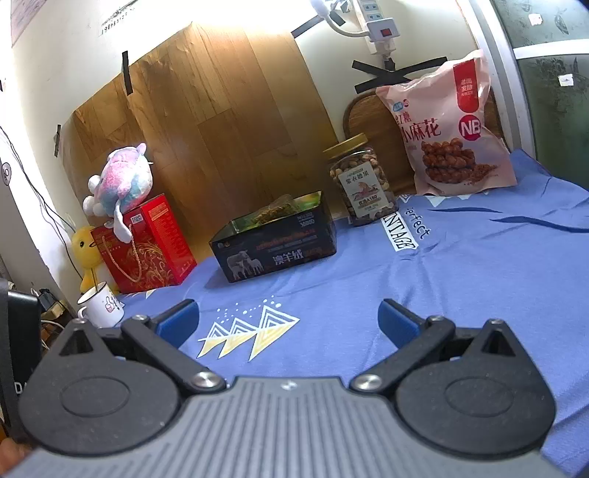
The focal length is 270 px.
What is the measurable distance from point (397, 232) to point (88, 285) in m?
0.72

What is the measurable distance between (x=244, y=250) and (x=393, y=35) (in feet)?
1.62

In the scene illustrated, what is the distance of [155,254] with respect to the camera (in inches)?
21.82

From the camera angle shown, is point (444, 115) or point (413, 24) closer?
point (444, 115)

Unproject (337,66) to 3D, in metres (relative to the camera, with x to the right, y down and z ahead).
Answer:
(0.103, -0.348, 0.478)

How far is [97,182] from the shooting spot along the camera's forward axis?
1.843 ft

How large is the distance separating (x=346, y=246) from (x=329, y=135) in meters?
0.24

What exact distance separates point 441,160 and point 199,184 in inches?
20.10

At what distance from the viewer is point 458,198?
1.265 ft

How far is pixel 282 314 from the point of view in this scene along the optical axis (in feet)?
1.11

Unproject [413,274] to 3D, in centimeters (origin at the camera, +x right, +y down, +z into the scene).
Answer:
(14.7, 4.5, 29.4)

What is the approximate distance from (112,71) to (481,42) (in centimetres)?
89.3

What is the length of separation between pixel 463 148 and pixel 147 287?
0.72 m

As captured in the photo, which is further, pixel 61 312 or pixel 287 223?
pixel 61 312

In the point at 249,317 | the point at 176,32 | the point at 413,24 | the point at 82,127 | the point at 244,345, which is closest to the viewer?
the point at 244,345

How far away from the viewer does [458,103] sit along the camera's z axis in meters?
0.34

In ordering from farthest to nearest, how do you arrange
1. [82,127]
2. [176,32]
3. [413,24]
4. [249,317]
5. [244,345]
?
[82,127] → [176,32] → [413,24] → [249,317] → [244,345]

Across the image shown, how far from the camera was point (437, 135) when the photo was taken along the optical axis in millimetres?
390

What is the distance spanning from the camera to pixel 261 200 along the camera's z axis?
612 millimetres

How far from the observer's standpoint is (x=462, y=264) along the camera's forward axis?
0.880 ft

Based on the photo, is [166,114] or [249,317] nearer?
[249,317]

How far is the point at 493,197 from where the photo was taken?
342 mm

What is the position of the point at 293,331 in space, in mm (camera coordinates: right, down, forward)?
(7, 111, 303)
